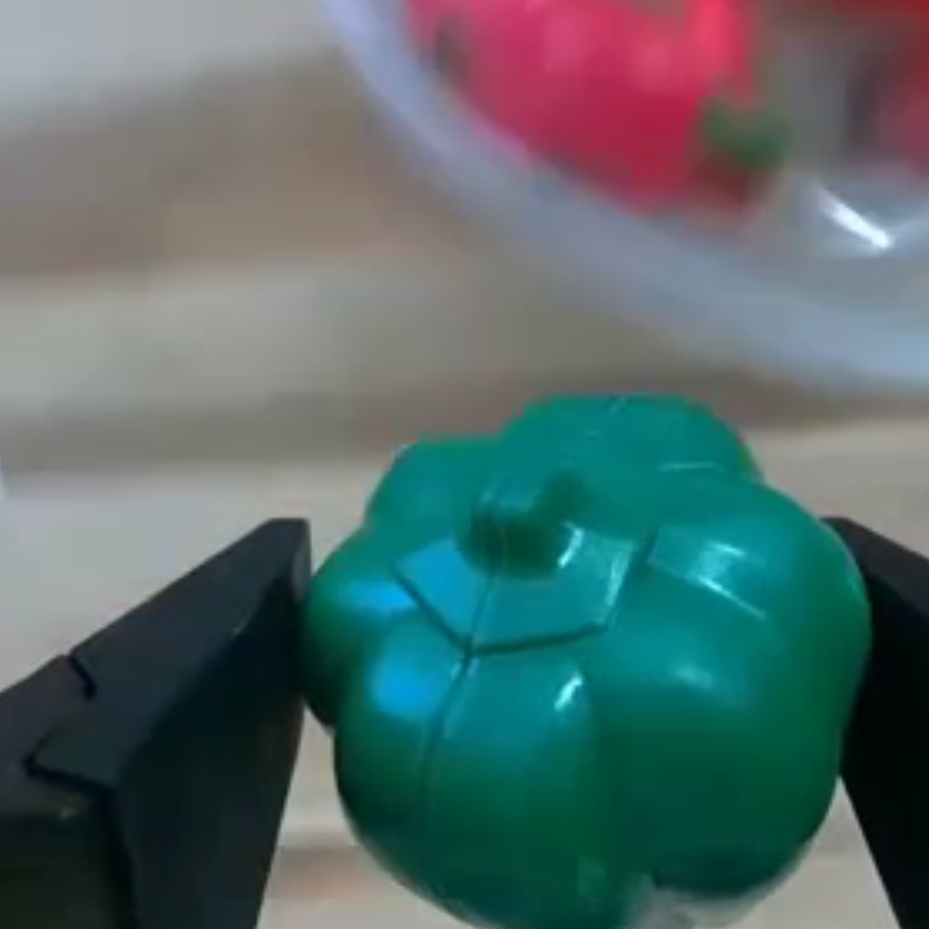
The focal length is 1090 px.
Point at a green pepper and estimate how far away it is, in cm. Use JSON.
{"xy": [579, 663], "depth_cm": 8.0}
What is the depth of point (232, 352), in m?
0.227
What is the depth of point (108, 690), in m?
0.069
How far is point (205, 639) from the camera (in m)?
0.077
